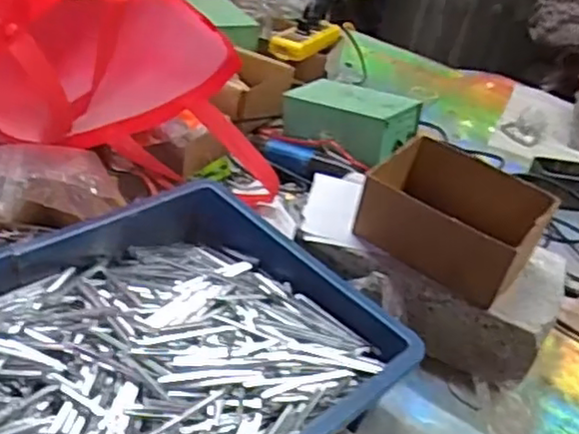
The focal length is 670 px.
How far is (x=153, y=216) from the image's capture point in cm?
65.3

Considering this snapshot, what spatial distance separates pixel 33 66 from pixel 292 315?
0.318 metres

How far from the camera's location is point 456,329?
614 mm

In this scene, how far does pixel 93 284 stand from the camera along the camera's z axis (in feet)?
1.891

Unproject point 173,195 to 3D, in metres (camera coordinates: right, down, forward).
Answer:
(-0.114, -0.021, 0.647)

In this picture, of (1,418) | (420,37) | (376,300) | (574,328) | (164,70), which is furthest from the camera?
(420,37)

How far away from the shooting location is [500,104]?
1.115 m

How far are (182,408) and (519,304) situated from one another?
312 millimetres

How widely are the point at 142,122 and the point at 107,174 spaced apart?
76mm

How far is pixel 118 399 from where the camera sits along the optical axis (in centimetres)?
49.4

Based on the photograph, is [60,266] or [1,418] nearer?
[1,418]

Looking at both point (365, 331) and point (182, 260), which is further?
point (182, 260)

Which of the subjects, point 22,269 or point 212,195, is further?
point 212,195

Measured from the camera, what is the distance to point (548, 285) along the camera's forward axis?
0.625 meters

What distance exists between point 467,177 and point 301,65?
42.5cm

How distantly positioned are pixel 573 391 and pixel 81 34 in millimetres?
566

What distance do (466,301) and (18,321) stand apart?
0.380 meters

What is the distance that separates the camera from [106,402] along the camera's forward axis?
0.491 metres

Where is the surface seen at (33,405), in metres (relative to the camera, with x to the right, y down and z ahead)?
(-0.185, 0.137, 0.475)

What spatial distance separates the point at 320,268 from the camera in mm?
601

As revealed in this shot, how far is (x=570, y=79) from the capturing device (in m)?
1.293

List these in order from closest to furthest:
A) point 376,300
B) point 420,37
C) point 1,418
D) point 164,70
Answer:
point 1,418 → point 376,300 → point 164,70 → point 420,37

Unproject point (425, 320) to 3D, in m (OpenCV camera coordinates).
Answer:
(0.125, 0.096, 0.619)
